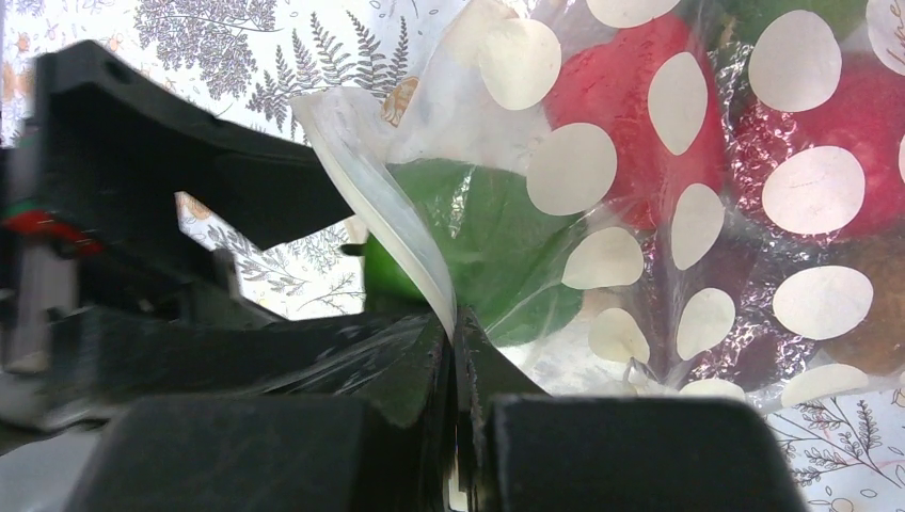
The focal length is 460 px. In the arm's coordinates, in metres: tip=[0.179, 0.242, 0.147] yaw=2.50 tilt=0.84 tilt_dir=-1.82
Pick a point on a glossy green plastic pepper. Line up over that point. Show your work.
Glossy green plastic pepper: at (507, 244)
Going straight down, the gripper lands at: (550, 265)
Error right in the picture ≈ 0.012 m (measured in the arm's xy plane; from this camera angle, the point appears left of the landing spot)
Error up in the picture ≈ 0.023 m
Picture right, in the arm's axes = (cos(yaw), sin(yaw)) = (cos(2.50), sin(2.50)) = (-0.801, 0.598)
Picture up, in the arm's axes = (-sin(yaw), cos(yaw)) = (-0.598, -0.801)
Move = error right × picture right + error up × picture up = 0.012 × (-0.801, 0.598) + 0.023 × (-0.598, -0.801) = (-0.023, -0.011) m
Target = tip + move = (0.179, 0.242) + (-0.023, -0.011) = (0.156, 0.231) m
Distance to move = √((-0.023)² + (-0.011)²) = 0.025 m
Lined up before the move (within 0.02 m)? 0.025 ≥ 0.02, so no
